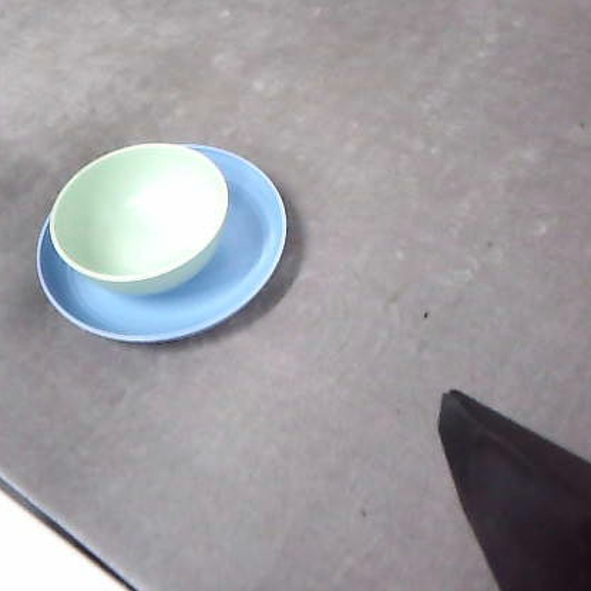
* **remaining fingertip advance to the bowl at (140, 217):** 409 mm
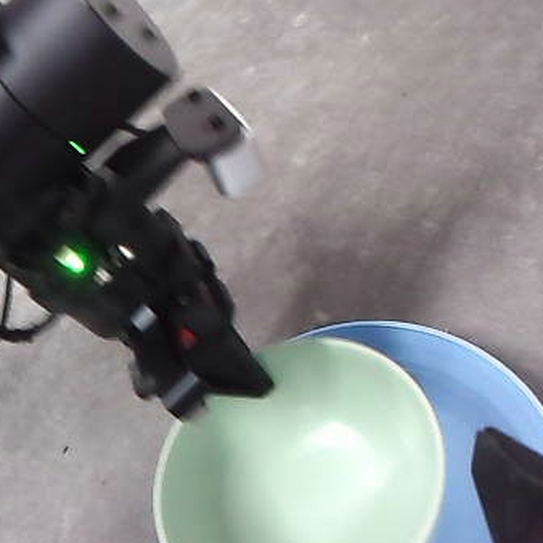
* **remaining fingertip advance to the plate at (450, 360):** 233 mm
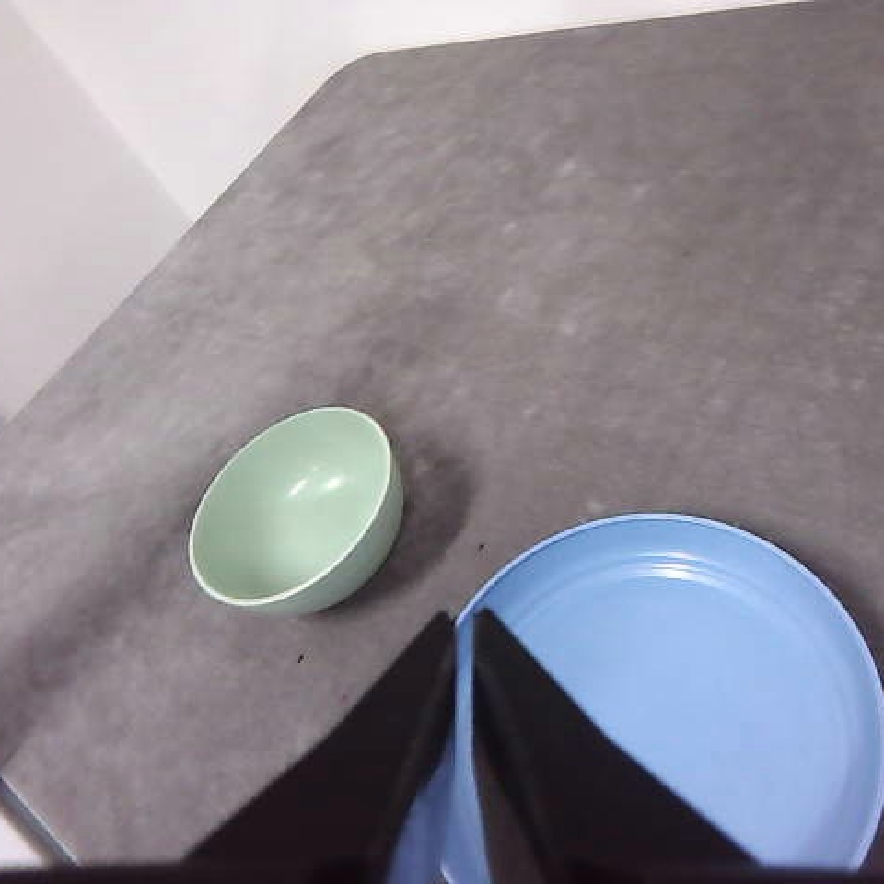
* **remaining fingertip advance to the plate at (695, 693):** 200 mm
